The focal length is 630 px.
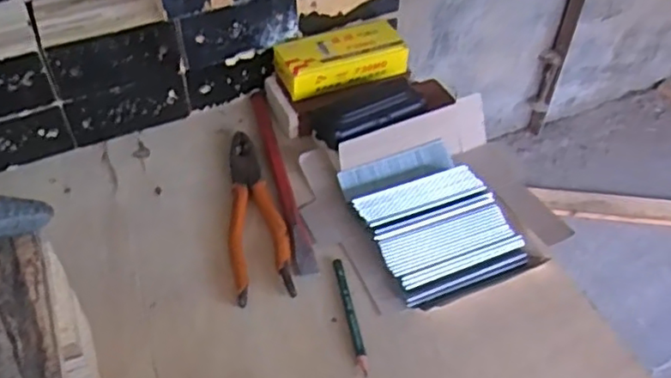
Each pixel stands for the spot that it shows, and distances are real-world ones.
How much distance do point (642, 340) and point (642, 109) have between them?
2.174ft

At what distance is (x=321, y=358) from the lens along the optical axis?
18.61 inches

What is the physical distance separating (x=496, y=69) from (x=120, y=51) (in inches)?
37.80

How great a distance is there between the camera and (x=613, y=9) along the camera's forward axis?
1.361m

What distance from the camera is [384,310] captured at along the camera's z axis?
49.9cm

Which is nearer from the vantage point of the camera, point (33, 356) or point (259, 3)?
point (33, 356)

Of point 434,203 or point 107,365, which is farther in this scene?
point 434,203

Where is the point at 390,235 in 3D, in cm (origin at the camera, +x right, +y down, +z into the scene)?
(4.6, 3.9, 52.7)

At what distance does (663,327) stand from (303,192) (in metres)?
0.902

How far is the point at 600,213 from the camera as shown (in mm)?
1340

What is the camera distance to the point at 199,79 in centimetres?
64.4

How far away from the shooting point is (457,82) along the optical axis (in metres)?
1.337

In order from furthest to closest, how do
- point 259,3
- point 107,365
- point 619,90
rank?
point 619,90, point 259,3, point 107,365

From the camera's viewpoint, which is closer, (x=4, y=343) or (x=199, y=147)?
(x=4, y=343)

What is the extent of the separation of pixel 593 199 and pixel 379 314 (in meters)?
1.009

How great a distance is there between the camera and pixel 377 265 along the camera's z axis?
53.0 centimetres

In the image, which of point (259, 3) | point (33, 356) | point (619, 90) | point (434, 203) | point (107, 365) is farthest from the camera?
point (619, 90)

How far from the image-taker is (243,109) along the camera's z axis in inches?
26.52

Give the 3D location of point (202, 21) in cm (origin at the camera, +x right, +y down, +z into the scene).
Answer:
(-12.6, -15.8, 59.4)

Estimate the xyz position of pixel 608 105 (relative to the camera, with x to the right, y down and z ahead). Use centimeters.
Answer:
(68.4, -20.9, 161.5)

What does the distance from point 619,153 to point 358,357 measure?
4.048 ft

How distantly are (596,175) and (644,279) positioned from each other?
0.282 metres

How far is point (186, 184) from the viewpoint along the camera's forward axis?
1.964ft
